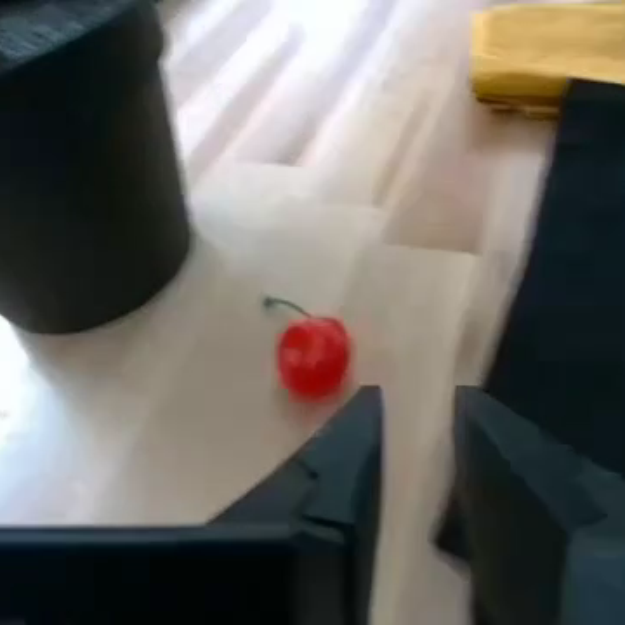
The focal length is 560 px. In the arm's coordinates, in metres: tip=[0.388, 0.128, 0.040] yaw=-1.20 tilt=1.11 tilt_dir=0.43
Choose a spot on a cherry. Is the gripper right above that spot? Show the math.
Cherry: pixel (315, 355)
Where the gripper would land: (436, 524)
Error right in the image: about -0.032 m
Error up in the image: about 0.044 m
Image right, in the arm's axes = (cos(yaw), sin(yaw)) = (cos(-1.20), sin(-1.20)) = (0.362, -0.932)
Image up, in the arm's axes = (-sin(yaw), cos(yaw)) = (0.932, 0.362)
Move = error right * image right + error up * image up = -0.032 * (0.362, -0.932) + 0.044 * (0.932, 0.362) = (0.029, 0.046) m
Goal = tip + move = (0.388, 0.128) + (0.029, 0.046) = (0.417, 0.174) m
Distance to move = sqrt(0.029^2 + 0.046^2) = 0.054 m
Lined up (within 0.02 m)? 0.054 >= 0.02, so no
